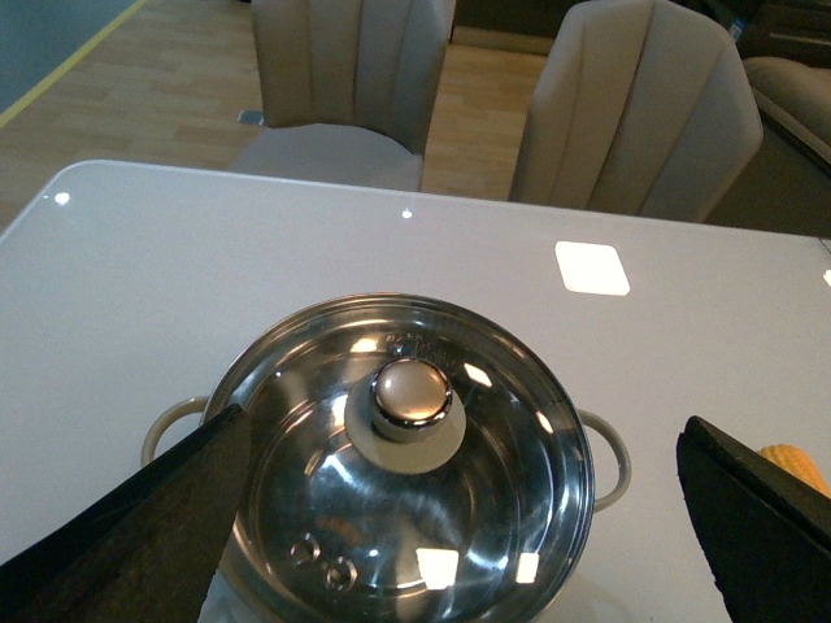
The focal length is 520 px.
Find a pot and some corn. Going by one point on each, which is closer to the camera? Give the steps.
Pot: pixel (413, 464), depth ≈ 27.9 cm
Corn: pixel (788, 457), depth ≈ 46.3 cm
Depths: 27.9 < 46.3
Closer: pot
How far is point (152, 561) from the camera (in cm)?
7.0
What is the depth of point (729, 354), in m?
0.607
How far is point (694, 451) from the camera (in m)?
0.095
